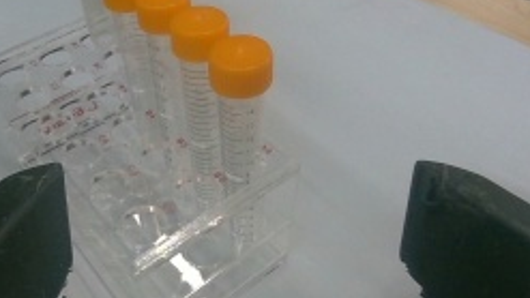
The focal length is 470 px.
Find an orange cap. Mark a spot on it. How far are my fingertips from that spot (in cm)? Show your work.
Where the fingertips would meet: pixel (240, 222), depth ≈ 11.2 cm
Orange cap: pixel (239, 61), depth ≈ 14.4 cm
Ahead = object depth − fingertip depth = 14.4 − 11.2 = 3.2 cm
Right of the fingertips ≈ 0.2 cm
Down from the fingertips ≈ -4.8 cm
Distance = √(ahead² + right² + down²) = √(3.2² + 0.2² + (-4.8)²) = 5.8 cm
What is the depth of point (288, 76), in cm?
33.1
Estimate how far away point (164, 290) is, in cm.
20.4
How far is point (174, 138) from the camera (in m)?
0.198
